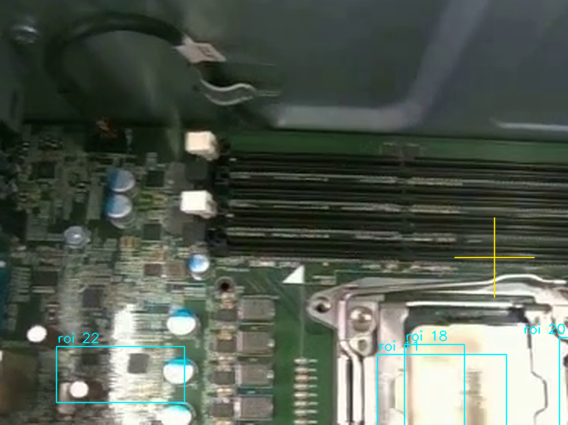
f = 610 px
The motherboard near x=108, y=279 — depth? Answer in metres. 0.205
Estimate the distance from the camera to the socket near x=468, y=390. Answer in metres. 0.186
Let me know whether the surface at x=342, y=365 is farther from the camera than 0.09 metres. Yes
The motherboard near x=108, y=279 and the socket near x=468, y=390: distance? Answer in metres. 0.124
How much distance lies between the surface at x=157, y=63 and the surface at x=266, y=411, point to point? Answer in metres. 0.111
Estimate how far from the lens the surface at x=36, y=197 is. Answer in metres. 0.214
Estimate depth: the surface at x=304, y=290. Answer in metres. 0.204
